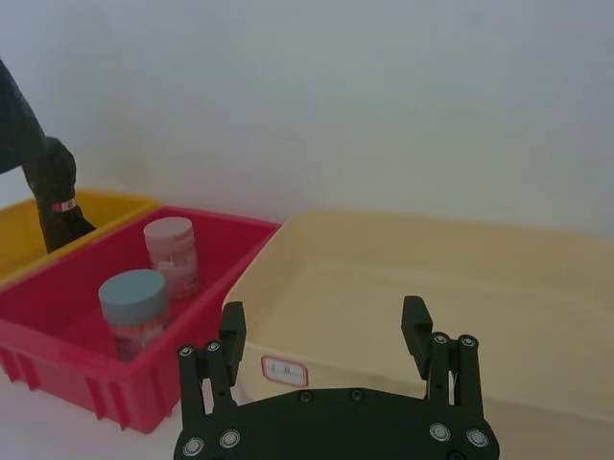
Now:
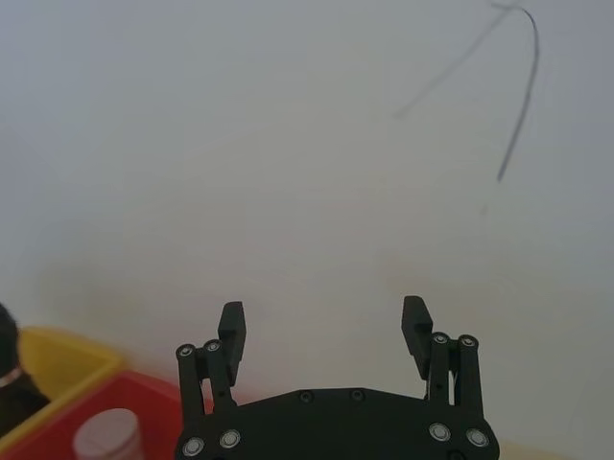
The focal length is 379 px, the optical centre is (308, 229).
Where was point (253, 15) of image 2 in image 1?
out of view
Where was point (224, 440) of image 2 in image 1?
on the gripper
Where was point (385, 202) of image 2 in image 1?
[395, 17]
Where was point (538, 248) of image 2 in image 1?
[515, 40]
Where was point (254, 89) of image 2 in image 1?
out of view
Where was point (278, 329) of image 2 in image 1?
[301, 153]
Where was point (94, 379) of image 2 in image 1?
[140, 211]
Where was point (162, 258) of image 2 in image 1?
[194, 101]
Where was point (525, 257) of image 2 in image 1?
[505, 49]
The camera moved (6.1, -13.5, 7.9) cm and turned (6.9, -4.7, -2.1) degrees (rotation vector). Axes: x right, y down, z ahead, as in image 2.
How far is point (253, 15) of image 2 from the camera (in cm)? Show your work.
Match in image 1: out of view, so can't triangulate
Estimated depth ≈ 28.7 cm
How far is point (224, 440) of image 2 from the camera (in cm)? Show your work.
Match in image 1: it moves with the camera, so can't triangulate
Estimated depth ≈ 9.9 cm
